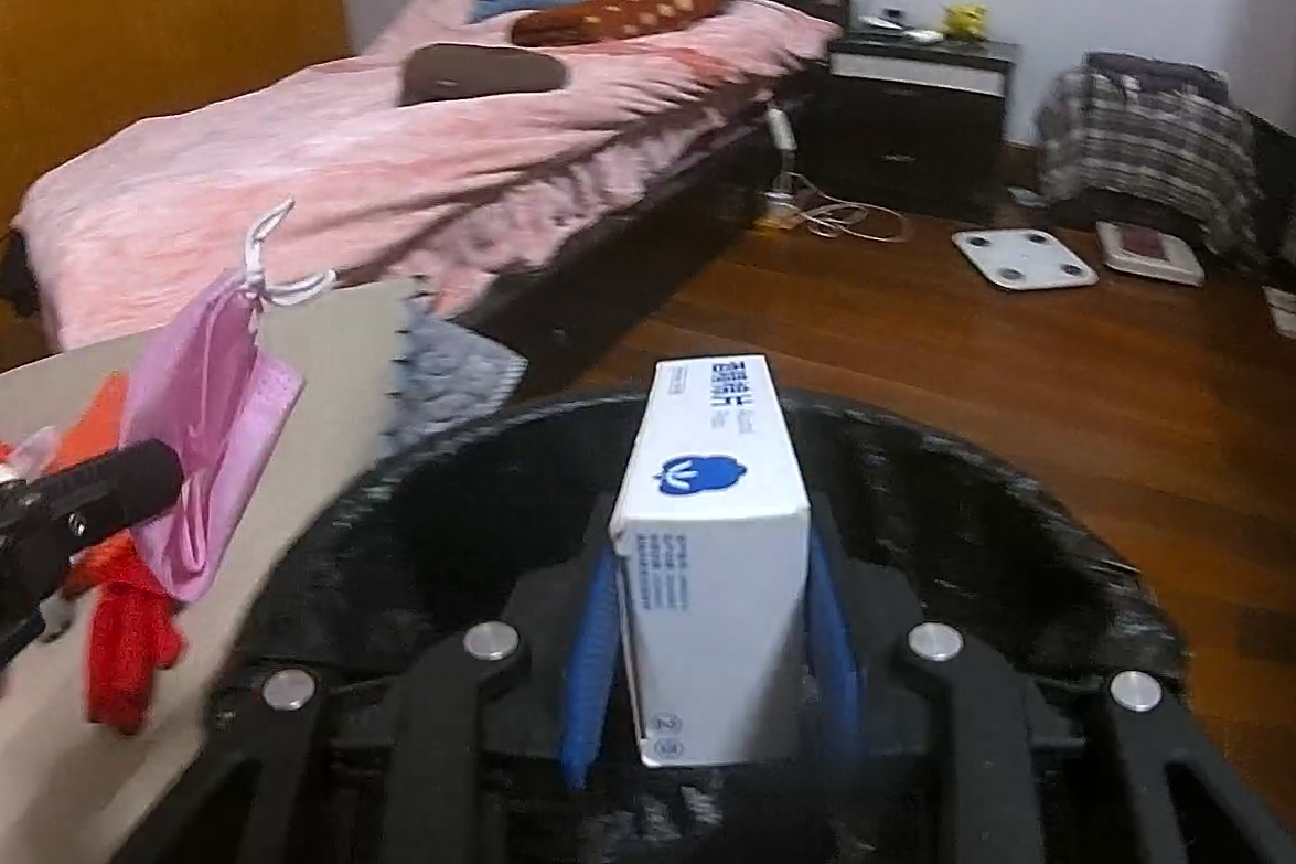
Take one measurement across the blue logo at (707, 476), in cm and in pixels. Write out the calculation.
True span ≈ 1.5 cm
Endpoints: (657, 476), (742, 476)
Span in pixels = 742 − 657 = 85 px
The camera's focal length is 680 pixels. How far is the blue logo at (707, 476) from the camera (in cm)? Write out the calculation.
Distance from the camera = focal length × true span ÷ span in pixels = 680 × 1.5 ÷ 85 = 12.0 cm
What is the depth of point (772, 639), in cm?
10.5
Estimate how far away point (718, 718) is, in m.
0.108
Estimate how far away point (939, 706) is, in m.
0.071
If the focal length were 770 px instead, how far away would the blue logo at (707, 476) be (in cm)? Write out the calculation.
Distance from the camera = focal length × true span ÷ span in pixels = 770 × 1.5 ÷ 85 = 13.6 cm
